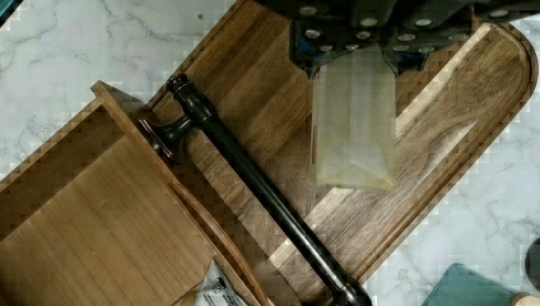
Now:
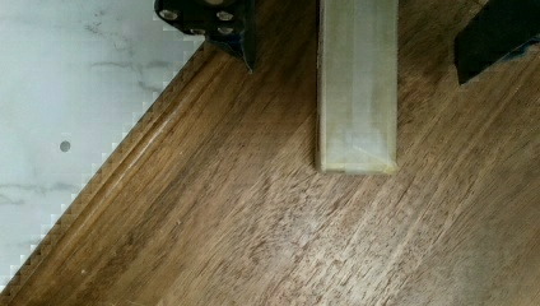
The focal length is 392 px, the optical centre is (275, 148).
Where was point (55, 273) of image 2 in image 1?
[197, 66]
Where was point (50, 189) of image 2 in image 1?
[193, 35]
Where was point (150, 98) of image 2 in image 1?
out of view
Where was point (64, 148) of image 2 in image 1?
[200, 17]
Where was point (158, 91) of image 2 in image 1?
out of view
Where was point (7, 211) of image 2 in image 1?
[172, 44]
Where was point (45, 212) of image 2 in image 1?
[190, 45]
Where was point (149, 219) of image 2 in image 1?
[238, 44]
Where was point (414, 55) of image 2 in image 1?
out of view
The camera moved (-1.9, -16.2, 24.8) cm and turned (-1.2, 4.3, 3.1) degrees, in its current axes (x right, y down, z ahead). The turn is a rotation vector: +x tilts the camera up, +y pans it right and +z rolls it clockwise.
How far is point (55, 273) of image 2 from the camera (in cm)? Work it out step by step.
Same point in image 1: (197, 66)
Lens distortion: small
Corrected for the turn = (197, 66) rotated by (1.2, -4.3, -3.1) degrees = (161, 61)
Parallax in y = 61 - 273 = -212 px
Pixels from centre = 61 - 148 = -87 px
Depth = (focal length * move down - pixels from centre * move ahead) / parallax = (392 * (-16.2) - (-87) * 24.8) / (-212) = (-6350.4 - (-2157.6)) / (-212) = -4192.8 / (-212) = 19.8 cm
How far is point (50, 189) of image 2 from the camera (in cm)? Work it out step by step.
Same point in image 1: (193, 35)
Lens distortion: small
Corrected for the turn = (193, 35) rotated by (1.2, -4.3, -3.1) degrees = (155, 29)
Parallax in y = 29 - 189 = -160 px
Pixels from centre = 29 - 148 = -119 px
Depth = (focal length * move down - pixels from centre * move ahead) / parallax = (392 * (-16.2) - (-119) * 24.8) / (-160) = (-6350.4 - (-2951.2)) / (-160) = -3399.2 / (-160) = 21.2 cm
